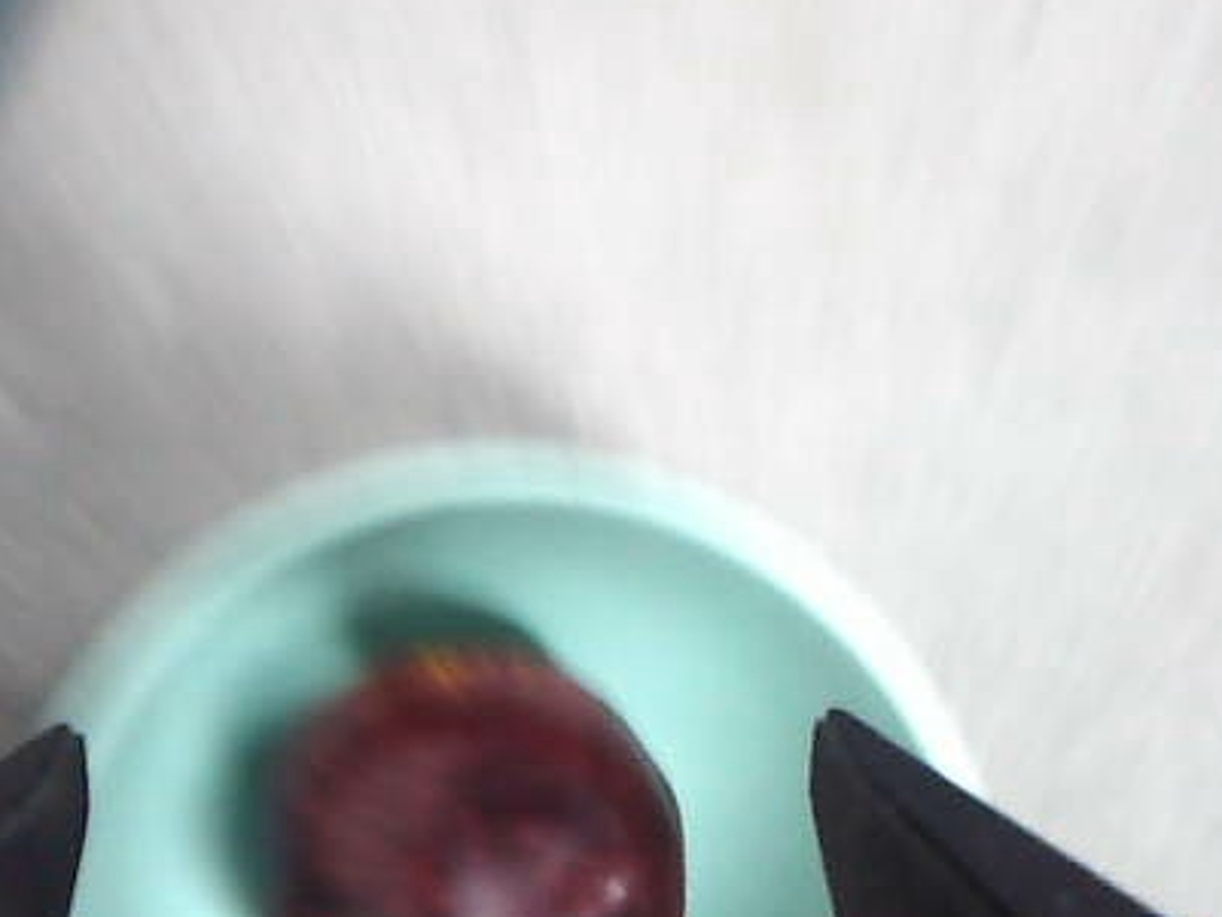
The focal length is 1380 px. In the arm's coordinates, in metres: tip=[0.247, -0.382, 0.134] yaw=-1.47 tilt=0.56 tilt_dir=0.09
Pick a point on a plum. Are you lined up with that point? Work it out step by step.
Plum: at (479, 891)
Spot straight below the gripper: (462, 743)
Error right in the image ~ 0.002 m
Error up in the image ~ -0.016 m
Image right, in the arm's axes = (cos(yaw), sin(yaw)) = (cos(-1.47), sin(-1.47)) = (0.101, -0.995)
Image up, in the arm's axes = (-sin(yaw), cos(yaw)) = (0.995, 0.101)
Move = error right * image right + error up * image up = 0.002 * (0.101, -0.995) + (-0.016) * (0.995, 0.101) = (-0.016, -0.004) m
Target = tip + move = (0.247, -0.382) + (-0.016, -0.004) = (0.231, -0.386) m
Length of the move = sqrt((-0.016)**2 + (-0.004)**2) = 0.016 m
Lined up (within 0.02 m)? 0.016 < 0.02, so yes
